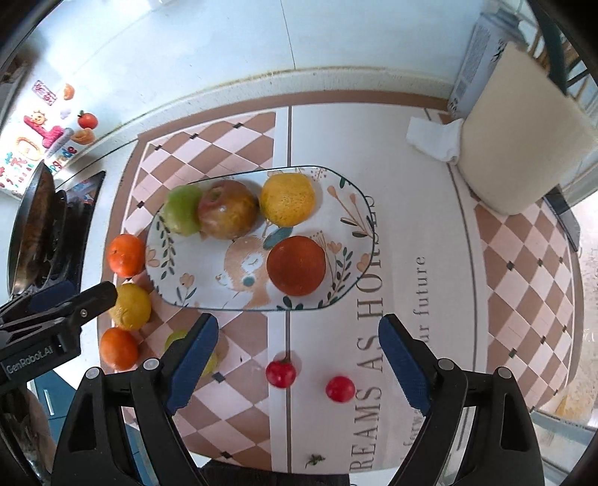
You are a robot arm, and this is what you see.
Is the gap between the camera and pixel (x=247, y=297) smaller than 31 cm? Return a boolean.
True
Quick sanity check: pixel (x=128, y=340) more than 38 cm out from the camera? Return a boolean.
False
Distance from camera to pixel (x=363, y=383): does it exceed 40 cm? Return a boolean.
False
Does the gap between the lens and pixel (x=329, y=267) exceed 40 cm? Return a boolean.
False
